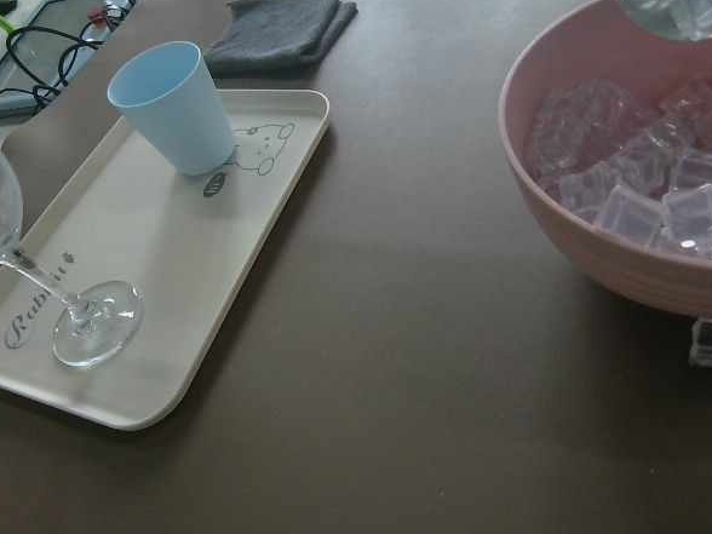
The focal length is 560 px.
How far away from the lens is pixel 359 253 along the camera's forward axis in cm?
39.7

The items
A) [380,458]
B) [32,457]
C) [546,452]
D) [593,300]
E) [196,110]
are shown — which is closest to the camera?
[546,452]

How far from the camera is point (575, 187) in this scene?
310mm

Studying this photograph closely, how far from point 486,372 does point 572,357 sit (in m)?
0.047

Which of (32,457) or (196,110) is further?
(196,110)

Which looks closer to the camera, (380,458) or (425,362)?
(380,458)

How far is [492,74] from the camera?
49.6 cm

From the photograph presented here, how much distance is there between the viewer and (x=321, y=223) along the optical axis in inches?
16.85

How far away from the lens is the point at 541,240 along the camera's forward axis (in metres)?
0.362

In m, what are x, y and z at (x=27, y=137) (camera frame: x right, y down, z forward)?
(-0.377, -0.149, 0.648)

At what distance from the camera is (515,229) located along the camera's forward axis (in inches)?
14.71

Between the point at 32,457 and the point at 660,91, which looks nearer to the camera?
the point at 660,91

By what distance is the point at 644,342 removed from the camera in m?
0.301

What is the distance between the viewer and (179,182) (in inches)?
19.97

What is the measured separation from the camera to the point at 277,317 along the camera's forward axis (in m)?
0.379

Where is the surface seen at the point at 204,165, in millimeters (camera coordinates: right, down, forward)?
(-134, -90, 499)

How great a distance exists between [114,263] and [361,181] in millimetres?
211

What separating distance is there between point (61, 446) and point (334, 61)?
16.92 inches

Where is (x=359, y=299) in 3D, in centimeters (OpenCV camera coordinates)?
(0.2, 2.2, 37.1)

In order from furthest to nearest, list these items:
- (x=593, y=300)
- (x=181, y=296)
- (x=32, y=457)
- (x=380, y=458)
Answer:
(x=181, y=296) > (x=32, y=457) > (x=593, y=300) > (x=380, y=458)

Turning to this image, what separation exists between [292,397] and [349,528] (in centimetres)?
8.5

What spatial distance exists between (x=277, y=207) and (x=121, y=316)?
0.141 metres

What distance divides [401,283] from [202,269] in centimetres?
15.5
